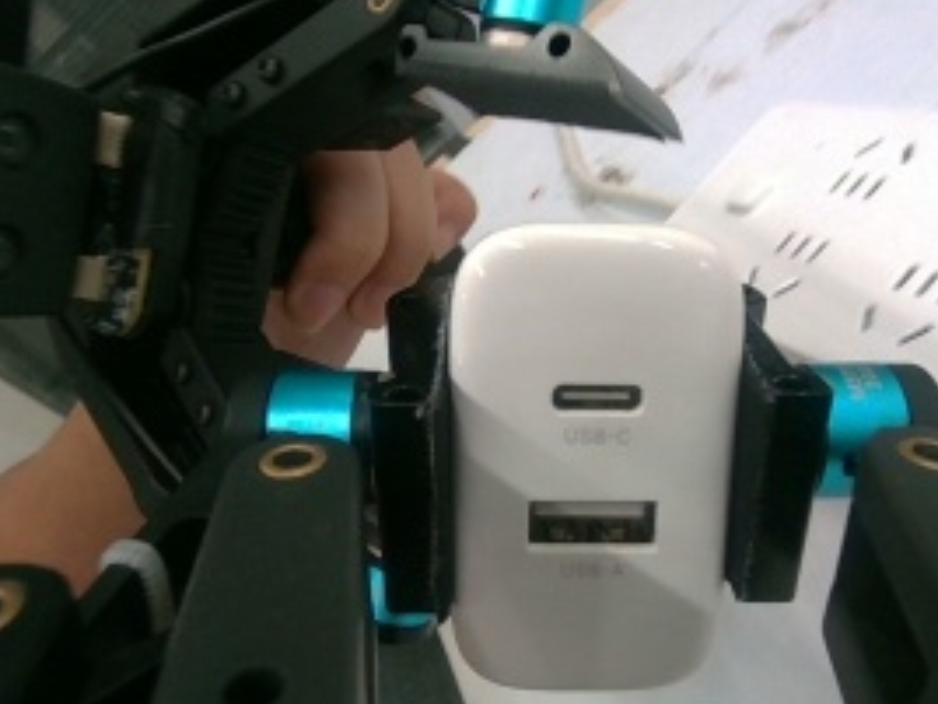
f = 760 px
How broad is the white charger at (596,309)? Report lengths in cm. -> 3.4 cm
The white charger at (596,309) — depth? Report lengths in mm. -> 91 mm
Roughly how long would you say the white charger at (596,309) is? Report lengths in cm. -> 5.9 cm
